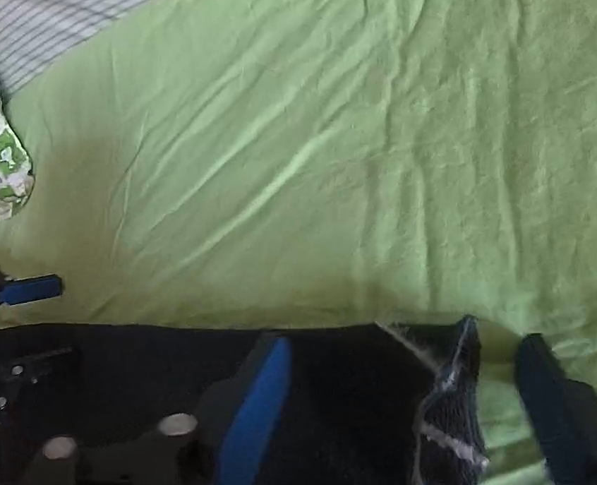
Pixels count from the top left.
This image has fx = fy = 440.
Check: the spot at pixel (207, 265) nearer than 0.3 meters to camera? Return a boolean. true
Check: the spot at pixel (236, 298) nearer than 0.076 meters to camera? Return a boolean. false
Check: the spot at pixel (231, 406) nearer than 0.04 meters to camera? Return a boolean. false
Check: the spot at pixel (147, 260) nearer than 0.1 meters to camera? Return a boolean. false
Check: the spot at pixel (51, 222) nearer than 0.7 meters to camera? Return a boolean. true
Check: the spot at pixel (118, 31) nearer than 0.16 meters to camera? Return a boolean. false
